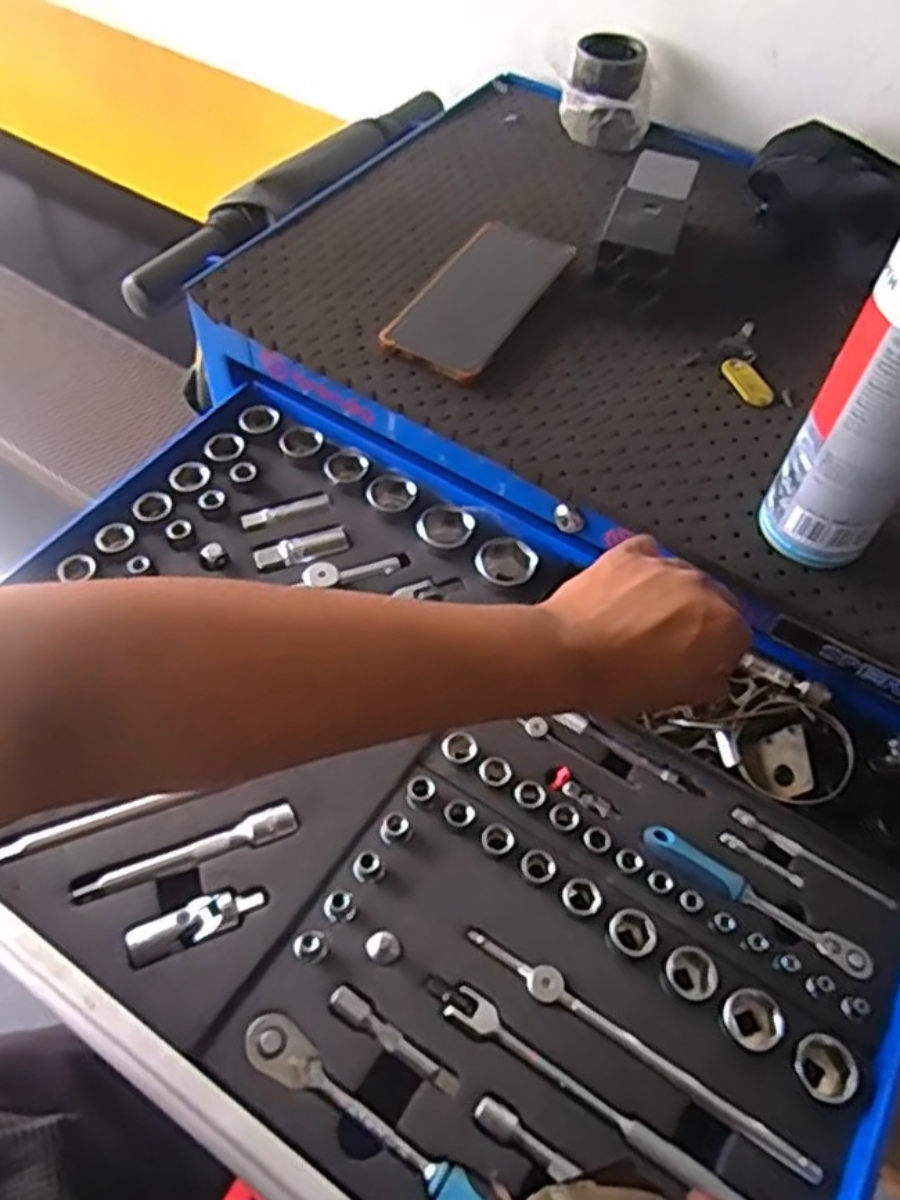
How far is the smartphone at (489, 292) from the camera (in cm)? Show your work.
Edges: (544, 237), (423, 365)
Actual size across the line of sight ≈ 13.0 cm
Size in the image = √((544 − 423)² + (365 − 237)²) = 176 px
Focal length ≈ 830 px
Depth = focal length × actual size / size in the image = 830 × 13.0 / 176 = 61.3 cm
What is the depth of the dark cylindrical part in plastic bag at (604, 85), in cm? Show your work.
Edges: (604, 31), (604, 152)
Actual size across the line of sight ≈ 10.9 cm
Size in the image = 152 − 31 = 121 px
Depth = focal length × actual size / size in the image = 830 × 10.9 / 121 = 74.8 cm
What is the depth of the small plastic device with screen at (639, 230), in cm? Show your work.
Edges: (676, 154), (626, 306)
Actual size across the line of sight ≈ 12.4 cm
Size in the image = √((676 − 626)² + (306 − 154)²) = 160 px
Depth = focal length × actual size / size in the image = 830 × 12.4 / 160 = 64.3 cm
